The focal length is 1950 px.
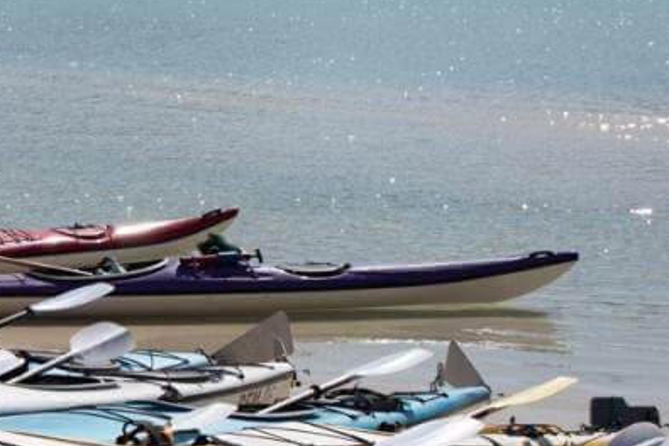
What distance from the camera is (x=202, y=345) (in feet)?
37.5

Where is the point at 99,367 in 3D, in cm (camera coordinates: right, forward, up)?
(-100, 832, -61)

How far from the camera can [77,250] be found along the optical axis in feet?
40.2

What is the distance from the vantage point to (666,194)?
58.6 ft

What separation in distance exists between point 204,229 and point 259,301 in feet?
4.87

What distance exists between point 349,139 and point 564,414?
12.5m

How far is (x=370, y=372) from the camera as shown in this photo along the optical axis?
7795 mm

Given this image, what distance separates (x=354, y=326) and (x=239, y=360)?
112 inches

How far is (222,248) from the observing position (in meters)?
12.4

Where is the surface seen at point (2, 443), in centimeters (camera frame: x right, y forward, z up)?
(-107, 629, -71)

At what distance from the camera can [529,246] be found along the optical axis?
1537 cm

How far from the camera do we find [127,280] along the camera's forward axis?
11.5 meters

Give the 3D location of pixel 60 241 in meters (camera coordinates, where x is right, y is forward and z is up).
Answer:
(-1.71, 12.22, -0.12)

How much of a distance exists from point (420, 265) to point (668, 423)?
10.6ft

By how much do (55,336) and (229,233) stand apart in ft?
14.4

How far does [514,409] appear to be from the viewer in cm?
951

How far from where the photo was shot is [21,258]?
11.8m
